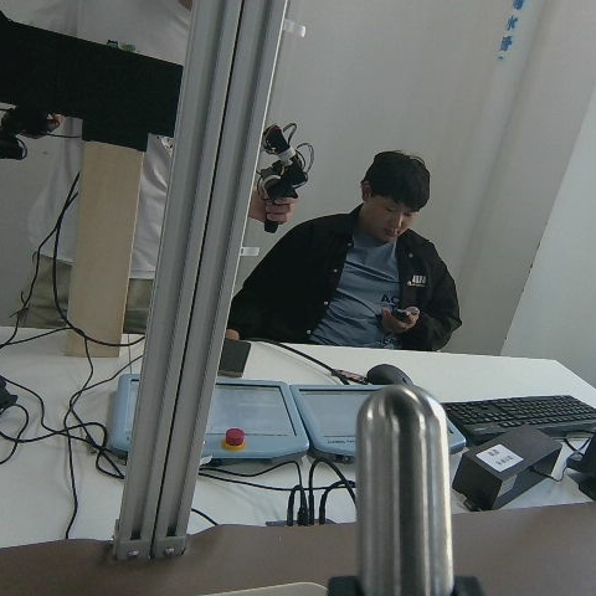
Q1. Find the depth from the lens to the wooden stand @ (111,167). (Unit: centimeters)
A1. 97.0

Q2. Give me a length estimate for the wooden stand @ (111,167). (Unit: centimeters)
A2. 35.4

